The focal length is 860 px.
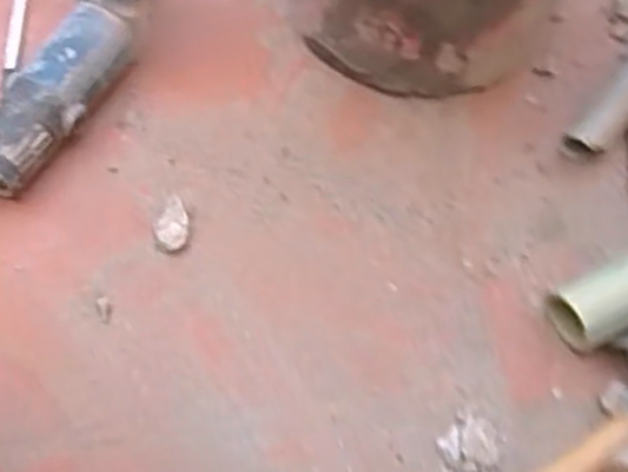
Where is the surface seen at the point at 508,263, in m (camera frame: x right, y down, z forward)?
(0.155, 0.022, 0.718)

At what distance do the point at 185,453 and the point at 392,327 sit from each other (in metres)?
0.188

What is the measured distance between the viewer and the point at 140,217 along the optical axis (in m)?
0.685

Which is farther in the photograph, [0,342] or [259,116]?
[259,116]

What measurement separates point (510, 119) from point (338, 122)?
0.152 m

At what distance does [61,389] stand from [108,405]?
3.6 cm

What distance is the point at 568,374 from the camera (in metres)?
0.681

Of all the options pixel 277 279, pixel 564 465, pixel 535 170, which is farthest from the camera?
pixel 535 170

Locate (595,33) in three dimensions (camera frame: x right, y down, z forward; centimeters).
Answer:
(26.6, -19.4, 85.5)

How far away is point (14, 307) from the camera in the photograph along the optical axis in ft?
2.068

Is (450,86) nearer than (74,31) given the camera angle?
No

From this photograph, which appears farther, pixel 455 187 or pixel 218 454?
pixel 455 187

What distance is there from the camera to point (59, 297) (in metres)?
0.645

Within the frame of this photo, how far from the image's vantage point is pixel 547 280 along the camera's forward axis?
713 millimetres

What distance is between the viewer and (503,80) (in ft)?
2.645

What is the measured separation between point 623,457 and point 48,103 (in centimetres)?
48.8

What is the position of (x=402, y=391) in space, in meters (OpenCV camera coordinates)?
(0.064, 0.115, 0.655)

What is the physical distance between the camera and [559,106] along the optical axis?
0.792 meters

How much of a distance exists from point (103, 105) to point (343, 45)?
0.713 feet

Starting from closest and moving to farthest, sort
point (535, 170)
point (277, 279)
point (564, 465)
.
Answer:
1. point (564, 465)
2. point (277, 279)
3. point (535, 170)

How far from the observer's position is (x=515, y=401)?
2.193 ft

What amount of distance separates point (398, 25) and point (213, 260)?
242mm

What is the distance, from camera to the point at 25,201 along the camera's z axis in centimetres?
68.0
